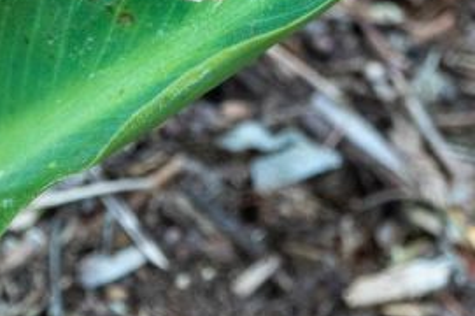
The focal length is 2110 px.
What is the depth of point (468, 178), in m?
0.59
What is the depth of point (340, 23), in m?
0.61
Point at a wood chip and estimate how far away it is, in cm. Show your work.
Position in the image: (400, 283)
Edge pixels: (344, 299), (453, 267)
Apparent size = √((453 − 344)² + (299 − 267)²) = 114 px
Actual size ≈ 3.1 cm
Distance = focal length × actual size ÷ apparent size = 2110 × 3.1 ÷ 114 = 57.4 cm
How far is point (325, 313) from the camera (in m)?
0.56
